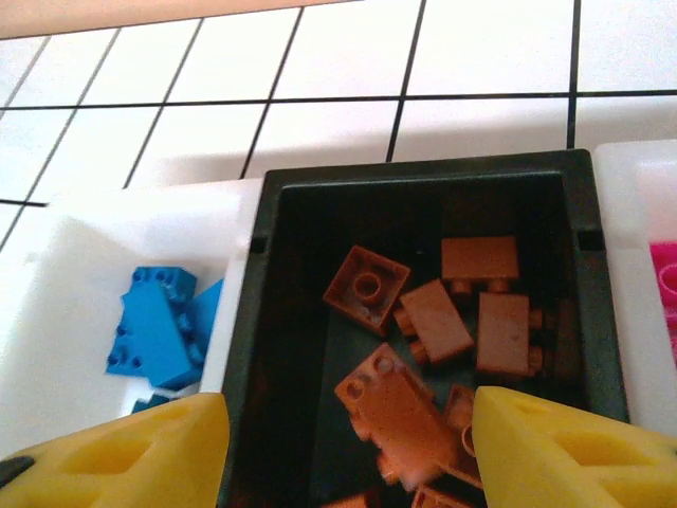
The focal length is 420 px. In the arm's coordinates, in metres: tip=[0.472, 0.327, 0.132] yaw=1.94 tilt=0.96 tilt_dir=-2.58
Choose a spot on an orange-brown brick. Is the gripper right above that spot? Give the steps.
Orange-brown brick: pixel (397, 406)
Going straight down, the gripper lands at: (403, 436)
Error right in the picture ≈ -0.001 m
Error up in the picture ≈ 0.010 m
Picture right, in the arm's axes = (cos(yaw), sin(yaw)) = (cos(1.94), sin(1.94)) = (-0.361, 0.933)
Picture up, in the arm's axes = (-sin(yaw), cos(yaw)) = (-0.933, -0.361)
Move = error right × picture right + error up × picture up = -0.001 × (-0.361, 0.933) + 0.010 × (-0.933, -0.361) = (-0.009, -0.005) m
Goal = tip + move = (0.472, 0.327) + (-0.009, -0.005) = (0.463, 0.322) m
Distance to move = √((-0.009)² + (-0.005)²) = 0.010 m
Lined up (within 0.02 m)? 0.010 < 0.02, so yes
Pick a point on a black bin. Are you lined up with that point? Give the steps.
Black bin: pixel (423, 175)
Going straight down, the gripper lands at: (403, 436)
Error right in the picture ≈ 0.023 m
Error up in the picture ≈ 0.083 m
Picture right, in the arm's axes = (cos(yaw), sin(yaw)) = (cos(1.94), sin(1.94)) = (-0.361, 0.933)
Picture up, in the arm's axes = (-sin(yaw), cos(yaw)) = (-0.933, -0.361)
Move = error right × picture right + error up × picture up = 0.023 × (-0.361, 0.933) + 0.083 × (-0.933, -0.361) = (-0.086, -0.009) m
Goal = tip + move = (0.472, 0.327) + (-0.086, -0.009) = (0.386, 0.318) m
Distance to move = √((-0.086)² + (-0.009)²) = 0.086 m
Lined up (within 0.02 m)? 0.086 ≥ 0.02, so no
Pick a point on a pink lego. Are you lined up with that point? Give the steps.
Pink lego: pixel (666, 279)
Going straight down, the gripper lands at: (403, 436)
Error right in the picture ≈ 0.110 m
Error up in the picture ≈ 0.054 m
Picture right, in the arm's axes = (cos(yaw), sin(yaw)) = (cos(1.94), sin(1.94)) = (-0.361, 0.933)
Picture up, in the arm's axes = (-sin(yaw), cos(yaw)) = (-0.933, -0.361)
Move = error right × picture right + error up × picture up = 0.110 × (-0.361, 0.933) + 0.054 × (-0.933, -0.361) = (-0.090, 0.083) m
Goal = tip + move = (0.472, 0.327) + (-0.090, 0.083) = (0.382, 0.410) m
Distance to move = √((-0.090)² + 0.083²) = 0.122 m
Lined up (within 0.02 m)? 0.122 ≥ 0.02, so no
